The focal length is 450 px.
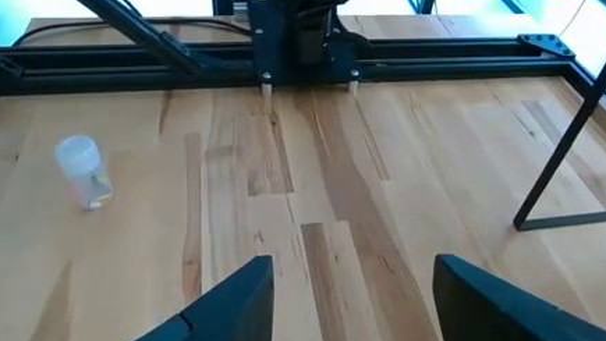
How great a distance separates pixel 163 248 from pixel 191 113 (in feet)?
0.613

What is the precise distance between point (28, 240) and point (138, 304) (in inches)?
4.68

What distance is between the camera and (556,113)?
56.0 cm

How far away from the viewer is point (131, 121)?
0.501 meters

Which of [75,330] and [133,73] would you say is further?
[133,73]

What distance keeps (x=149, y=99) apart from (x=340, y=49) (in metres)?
0.239

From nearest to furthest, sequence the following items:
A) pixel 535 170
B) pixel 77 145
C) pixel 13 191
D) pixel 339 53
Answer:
1. pixel 77 145
2. pixel 13 191
3. pixel 535 170
4. pixel 339 53

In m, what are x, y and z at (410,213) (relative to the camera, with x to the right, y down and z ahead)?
(0.103, 0.041, 0.427)

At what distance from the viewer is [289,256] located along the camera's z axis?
0.384 meters

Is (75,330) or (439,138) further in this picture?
(439,138)

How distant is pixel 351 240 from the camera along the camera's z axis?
40.0 centimetres

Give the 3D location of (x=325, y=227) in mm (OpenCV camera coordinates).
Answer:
(21, 52, 409)

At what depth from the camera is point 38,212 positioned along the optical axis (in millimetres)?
403

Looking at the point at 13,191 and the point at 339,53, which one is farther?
the point at 339,53

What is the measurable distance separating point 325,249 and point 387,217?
0.072 m

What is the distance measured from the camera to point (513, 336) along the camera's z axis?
0.069 meters

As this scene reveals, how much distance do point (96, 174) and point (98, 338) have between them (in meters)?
0.140

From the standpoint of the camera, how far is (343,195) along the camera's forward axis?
17.28 inches

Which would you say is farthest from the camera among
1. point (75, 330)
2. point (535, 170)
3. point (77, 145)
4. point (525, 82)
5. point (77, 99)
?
point (525, 82)

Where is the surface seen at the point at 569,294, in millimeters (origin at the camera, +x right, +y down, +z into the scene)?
(227, 106, 370)

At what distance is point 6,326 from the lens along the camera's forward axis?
1.067 feet

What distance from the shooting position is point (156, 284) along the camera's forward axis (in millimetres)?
357

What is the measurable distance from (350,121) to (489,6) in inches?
101.34
